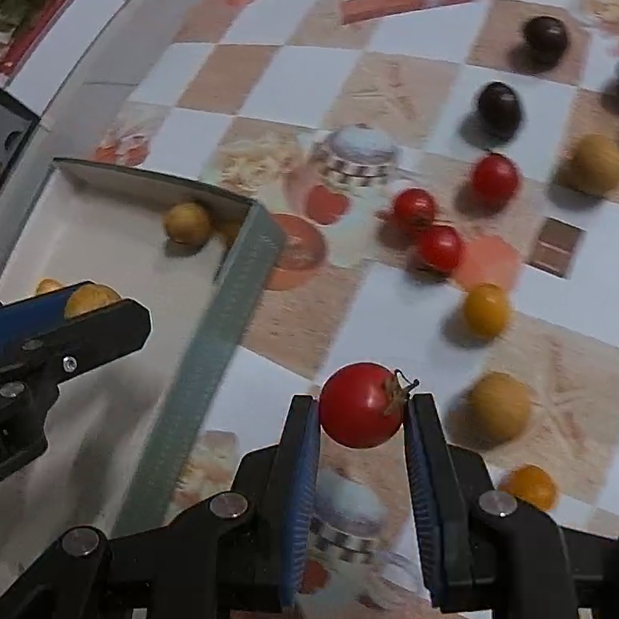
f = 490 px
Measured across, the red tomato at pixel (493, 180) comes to 0.022 metres.
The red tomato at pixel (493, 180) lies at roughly 0.206 metres from the camera.
